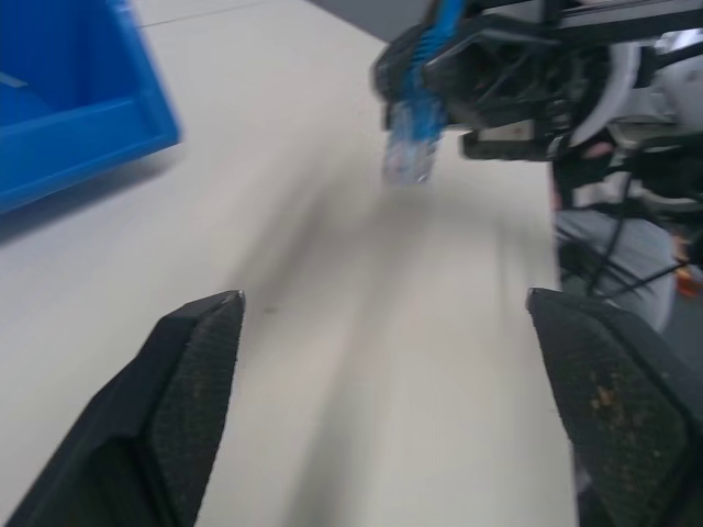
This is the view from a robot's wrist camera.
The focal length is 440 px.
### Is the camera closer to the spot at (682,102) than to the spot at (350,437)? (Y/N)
N

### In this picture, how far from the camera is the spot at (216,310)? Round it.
8 cm

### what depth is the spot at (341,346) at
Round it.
21 cm

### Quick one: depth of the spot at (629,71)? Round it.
16 cm

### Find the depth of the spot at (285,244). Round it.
25 cm

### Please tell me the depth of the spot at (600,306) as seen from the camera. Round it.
8 cm

